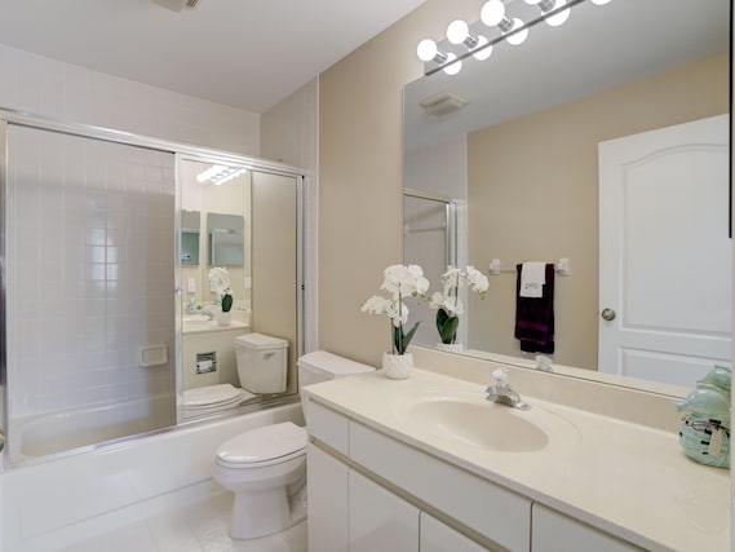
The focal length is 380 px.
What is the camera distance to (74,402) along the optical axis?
2.30 metres

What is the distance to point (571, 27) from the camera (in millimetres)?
1361

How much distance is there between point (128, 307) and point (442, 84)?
236 centimetres

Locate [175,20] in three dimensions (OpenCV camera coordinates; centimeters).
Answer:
(-95, -126, 184)

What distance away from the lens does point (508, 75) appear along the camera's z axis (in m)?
1.51

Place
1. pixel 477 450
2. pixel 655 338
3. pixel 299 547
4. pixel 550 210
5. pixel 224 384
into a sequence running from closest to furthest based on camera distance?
pixel 477 450
pixel 655 338
pixel 550 210
pixel 299 547
pixel 224 384

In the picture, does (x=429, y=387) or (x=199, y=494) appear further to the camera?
(x=199, y=494)

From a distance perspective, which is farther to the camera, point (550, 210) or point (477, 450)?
point (550, 210)

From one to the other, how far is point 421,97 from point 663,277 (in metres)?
1.21

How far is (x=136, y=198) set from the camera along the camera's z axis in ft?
8.31

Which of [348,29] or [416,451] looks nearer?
[416,451]

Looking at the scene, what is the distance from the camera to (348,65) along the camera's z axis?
7.12 ft

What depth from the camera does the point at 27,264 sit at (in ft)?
7.15

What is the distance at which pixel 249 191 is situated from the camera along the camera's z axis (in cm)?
254

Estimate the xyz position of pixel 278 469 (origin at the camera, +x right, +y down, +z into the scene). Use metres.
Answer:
(-0.40, 0.87, 1.68)

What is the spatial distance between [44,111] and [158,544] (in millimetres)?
2400

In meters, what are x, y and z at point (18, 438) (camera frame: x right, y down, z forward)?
(-1.93, 0.90, 2.03)

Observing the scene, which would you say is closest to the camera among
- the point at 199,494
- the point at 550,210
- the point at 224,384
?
the point at 550,210

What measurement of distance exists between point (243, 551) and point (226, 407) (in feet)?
2.58

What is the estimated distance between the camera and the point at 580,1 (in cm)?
133

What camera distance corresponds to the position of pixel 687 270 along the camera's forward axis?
1.10 m

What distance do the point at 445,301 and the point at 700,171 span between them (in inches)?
36.4

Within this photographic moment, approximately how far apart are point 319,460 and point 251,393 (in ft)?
3.85
